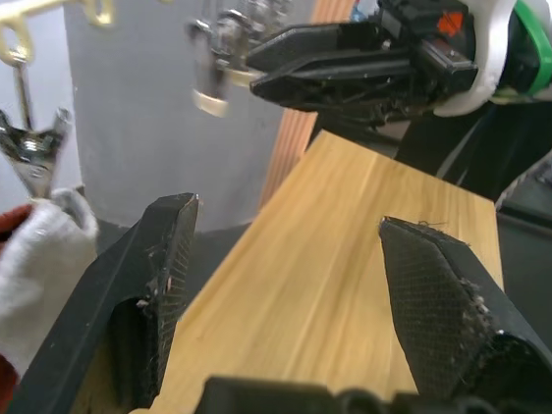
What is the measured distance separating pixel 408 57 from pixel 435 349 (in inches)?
5.45

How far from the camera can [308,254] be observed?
18.16 inches

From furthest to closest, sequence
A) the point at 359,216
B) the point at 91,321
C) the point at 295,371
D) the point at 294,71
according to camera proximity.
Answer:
the point at 359,216 > the point at 295,371 > the point at 294,71 > the point at 91,321

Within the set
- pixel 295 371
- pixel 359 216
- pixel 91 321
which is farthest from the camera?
pixel 359 216

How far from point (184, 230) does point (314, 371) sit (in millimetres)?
307

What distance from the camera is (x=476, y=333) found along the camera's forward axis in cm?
6.5

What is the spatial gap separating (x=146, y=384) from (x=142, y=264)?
0.021 meters

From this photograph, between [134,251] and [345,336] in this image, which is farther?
[345,336]

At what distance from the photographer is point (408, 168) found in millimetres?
648

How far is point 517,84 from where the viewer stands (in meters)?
0.191

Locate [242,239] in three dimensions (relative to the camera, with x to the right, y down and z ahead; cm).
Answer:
(-4.1, 3.9, 46.1)

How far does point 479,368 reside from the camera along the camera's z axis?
6.6cm

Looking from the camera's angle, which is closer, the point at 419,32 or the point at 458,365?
the point at 458,365

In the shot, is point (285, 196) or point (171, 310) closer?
point (171, 310)

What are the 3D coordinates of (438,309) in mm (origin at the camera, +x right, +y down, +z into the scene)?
(31, 20, 76)

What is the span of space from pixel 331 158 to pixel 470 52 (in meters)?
0.469

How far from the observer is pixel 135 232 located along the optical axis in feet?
0.245

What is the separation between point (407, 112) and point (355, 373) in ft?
0.851

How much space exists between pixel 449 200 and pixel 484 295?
0.586 metres

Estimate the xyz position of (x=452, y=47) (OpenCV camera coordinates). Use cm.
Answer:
(7.8, -7.1, 16.9)

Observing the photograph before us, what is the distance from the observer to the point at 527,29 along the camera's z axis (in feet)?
0.604

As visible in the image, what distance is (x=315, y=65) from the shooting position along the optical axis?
0.161 meters

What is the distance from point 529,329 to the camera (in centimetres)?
6.4
